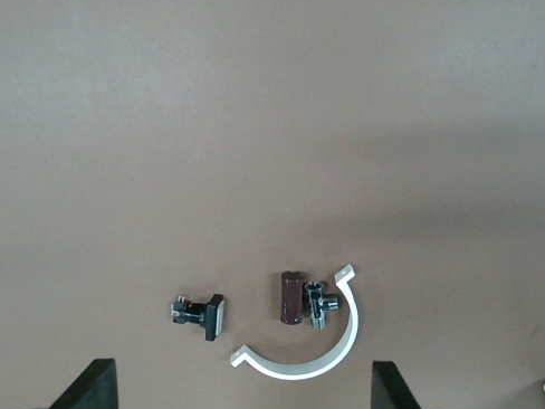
Input: 500 millimeters forward along the gripper axis — would that still leave it short of the brown cylinder at pixel (292,306)? Reply YES or NO.
Output: NO
Input: Should the end effector go left or right so it's aligned with the brown cylinder at pixel (292,306)?
Output: right
